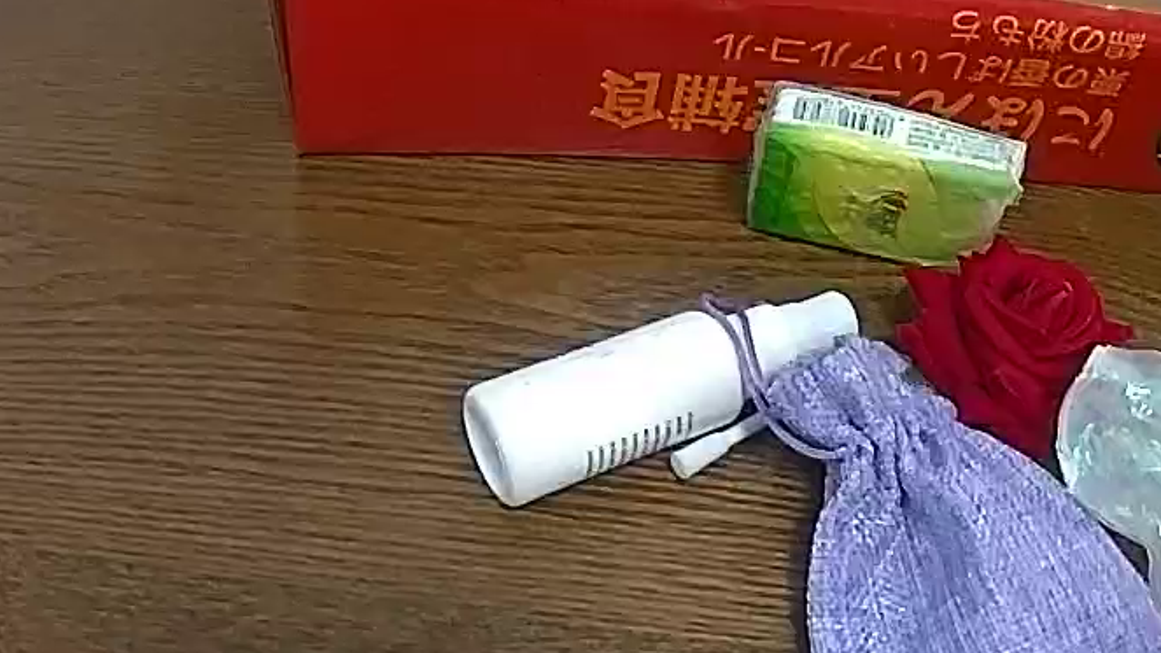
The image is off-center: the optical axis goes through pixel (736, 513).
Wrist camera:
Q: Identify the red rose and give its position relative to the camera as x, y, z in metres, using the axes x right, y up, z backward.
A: 0.068, 0.038, -0.305
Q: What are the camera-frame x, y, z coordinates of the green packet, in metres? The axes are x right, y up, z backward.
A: 0.034, 0.082, -0.327
